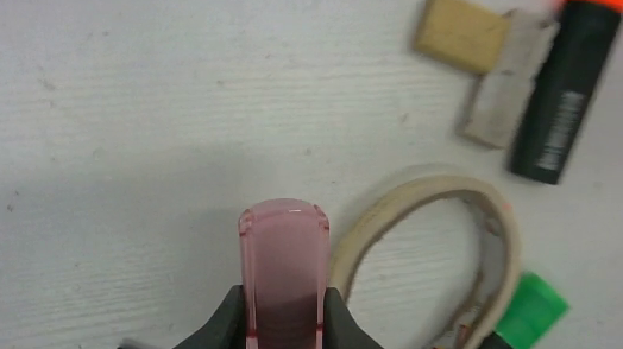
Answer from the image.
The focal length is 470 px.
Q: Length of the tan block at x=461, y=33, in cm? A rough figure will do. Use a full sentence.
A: Measured end to end, the tan block at x=461, y=33 is approximately 3 centimeters.
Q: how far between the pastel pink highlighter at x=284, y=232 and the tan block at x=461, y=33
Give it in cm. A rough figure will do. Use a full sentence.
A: The estimated distance from the tan block at x=461, y=33 to the pastel pink highlighter at x=284, y=232 is 11 centimeters.
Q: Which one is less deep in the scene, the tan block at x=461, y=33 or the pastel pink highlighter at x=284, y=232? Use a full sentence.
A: Of the tan block at x=461, y=33 and the pastel pink highlighter at x=284, y=232, the camera is closer to the pastel pink highlighter.
